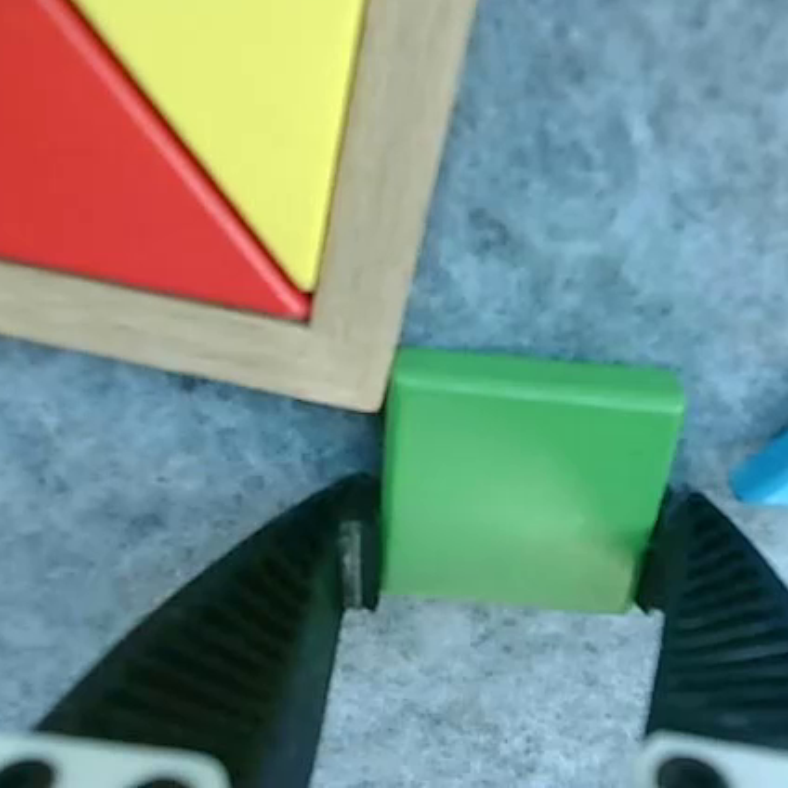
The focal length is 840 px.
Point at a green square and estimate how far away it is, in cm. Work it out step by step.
Location: (525, 471)
Edge pixels: (386, 470), (662, 493)
Apparent size = √((662 - 386)² + (493 - 470)²) = 277 px
Actual size ≈ 3.5 cm
Depth = focal length · actual size / apparent size = 840 · 3.5 / 277 = 10.6 cm
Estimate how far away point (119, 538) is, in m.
0.12
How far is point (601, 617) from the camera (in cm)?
12.5
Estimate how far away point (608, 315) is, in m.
0.10
